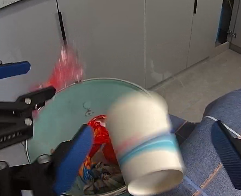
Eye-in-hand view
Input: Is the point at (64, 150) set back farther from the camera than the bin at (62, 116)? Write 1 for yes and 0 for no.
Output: 0
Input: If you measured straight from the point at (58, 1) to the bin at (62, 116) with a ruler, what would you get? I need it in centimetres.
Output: 42.1 centimetres.
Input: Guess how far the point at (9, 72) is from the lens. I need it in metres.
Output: 0.185 metres.
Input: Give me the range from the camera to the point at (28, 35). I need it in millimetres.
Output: 513 millimetres.
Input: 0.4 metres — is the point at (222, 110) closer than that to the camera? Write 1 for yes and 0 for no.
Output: 1
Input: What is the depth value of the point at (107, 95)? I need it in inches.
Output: 13.5 inches.
